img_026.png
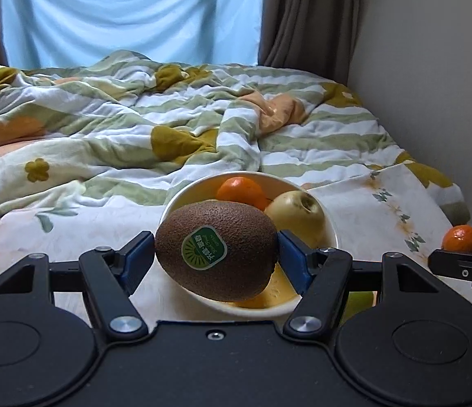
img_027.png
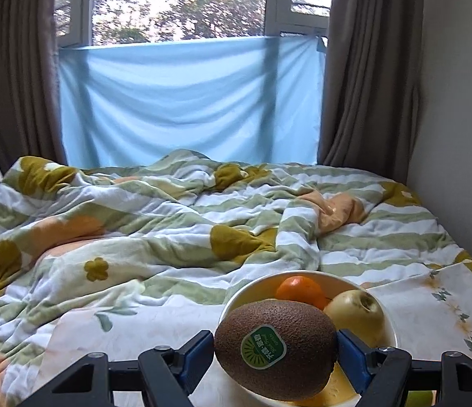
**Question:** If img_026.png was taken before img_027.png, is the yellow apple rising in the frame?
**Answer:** no

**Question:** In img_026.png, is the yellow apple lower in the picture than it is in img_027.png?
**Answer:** no

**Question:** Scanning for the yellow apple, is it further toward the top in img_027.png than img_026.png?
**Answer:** no

